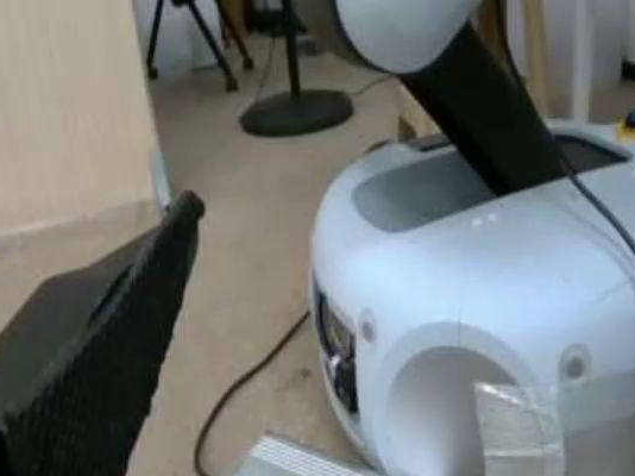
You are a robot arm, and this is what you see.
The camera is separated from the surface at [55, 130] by 149 centimetres.
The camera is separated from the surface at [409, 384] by 59 centimetres.
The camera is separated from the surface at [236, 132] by 199 centimetres.
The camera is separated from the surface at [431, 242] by 61 centimetres.
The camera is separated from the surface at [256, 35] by 347 centimetres.
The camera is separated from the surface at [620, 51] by 181 centimetres.
